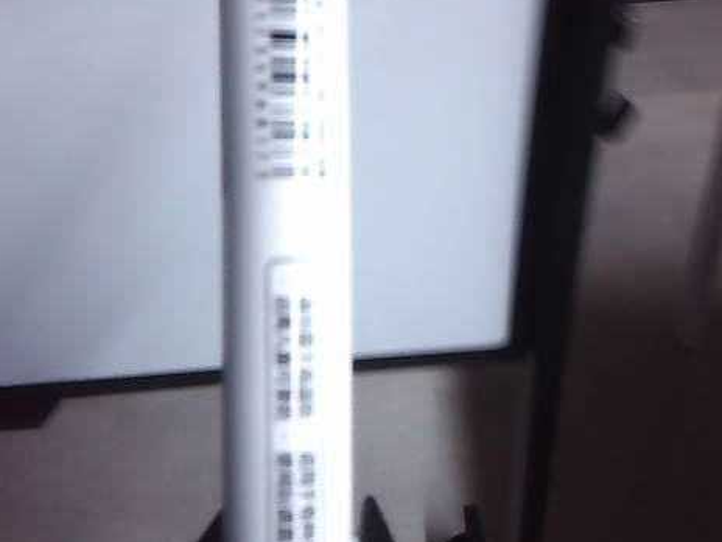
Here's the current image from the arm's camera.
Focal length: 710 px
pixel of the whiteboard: (50, 144)
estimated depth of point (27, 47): 35.3 centimeters
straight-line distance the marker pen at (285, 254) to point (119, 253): 38.2 centimeters
